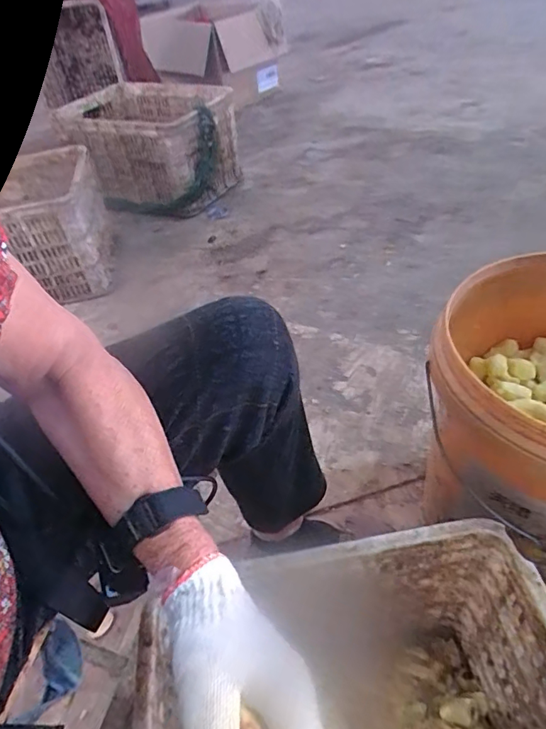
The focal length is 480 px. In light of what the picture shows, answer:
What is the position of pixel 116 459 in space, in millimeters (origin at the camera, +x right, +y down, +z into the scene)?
(-109, 67, 338)

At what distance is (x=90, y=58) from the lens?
1.902 meters

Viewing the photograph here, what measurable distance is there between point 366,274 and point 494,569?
0.872m

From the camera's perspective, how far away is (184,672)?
26.8 cm

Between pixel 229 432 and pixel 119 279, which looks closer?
pixel 229 432

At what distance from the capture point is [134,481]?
33.6 cm

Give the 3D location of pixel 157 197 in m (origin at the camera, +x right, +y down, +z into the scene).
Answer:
(-0.364, -0.527, 1.524)

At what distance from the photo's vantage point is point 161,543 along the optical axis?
32.3 centimetres

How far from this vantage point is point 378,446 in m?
0.858

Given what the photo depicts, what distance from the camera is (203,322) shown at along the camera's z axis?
1.341 ft

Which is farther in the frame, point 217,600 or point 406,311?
point 406,311

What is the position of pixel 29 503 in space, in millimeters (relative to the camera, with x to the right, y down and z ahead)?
(-196, 112, 389)

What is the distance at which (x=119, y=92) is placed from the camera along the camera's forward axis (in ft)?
5.446

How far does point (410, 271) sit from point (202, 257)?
1.906 ft

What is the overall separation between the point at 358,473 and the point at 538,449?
1.389 feet

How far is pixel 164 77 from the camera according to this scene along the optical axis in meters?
1.594

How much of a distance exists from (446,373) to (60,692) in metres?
0.548

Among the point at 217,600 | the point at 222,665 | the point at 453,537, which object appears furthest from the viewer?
the point at 453,537

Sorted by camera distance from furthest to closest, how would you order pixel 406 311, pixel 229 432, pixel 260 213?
pixel 260 213
pixel 406 311
pixel 229 432

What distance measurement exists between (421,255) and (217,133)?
70.1 centimetres

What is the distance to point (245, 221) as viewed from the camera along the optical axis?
1518 millimetres

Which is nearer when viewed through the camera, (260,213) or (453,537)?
(453,537)

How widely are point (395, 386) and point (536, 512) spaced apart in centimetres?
47.4
